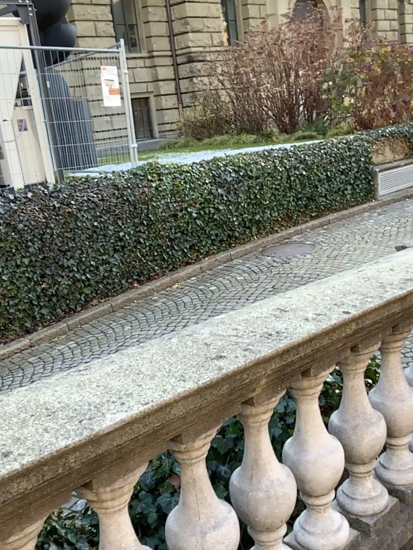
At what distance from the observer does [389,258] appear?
2.45m

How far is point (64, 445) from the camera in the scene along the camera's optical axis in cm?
124

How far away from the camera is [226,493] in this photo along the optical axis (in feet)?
7.54

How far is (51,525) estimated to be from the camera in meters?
2.50

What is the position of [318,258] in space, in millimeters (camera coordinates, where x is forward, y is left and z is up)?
(2570, -431, 64)

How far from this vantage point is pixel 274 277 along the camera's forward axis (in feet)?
7.55

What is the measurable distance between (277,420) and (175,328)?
952 millimetres

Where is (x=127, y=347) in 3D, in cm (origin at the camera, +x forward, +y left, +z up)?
(169, 20, -18)

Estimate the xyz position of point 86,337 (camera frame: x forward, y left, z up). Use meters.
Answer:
(1.83, 0.32, -0.17)

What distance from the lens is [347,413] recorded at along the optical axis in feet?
7.29

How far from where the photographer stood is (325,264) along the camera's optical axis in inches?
96.1

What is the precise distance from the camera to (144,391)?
4.65 ft

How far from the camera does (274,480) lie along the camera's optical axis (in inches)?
74.9
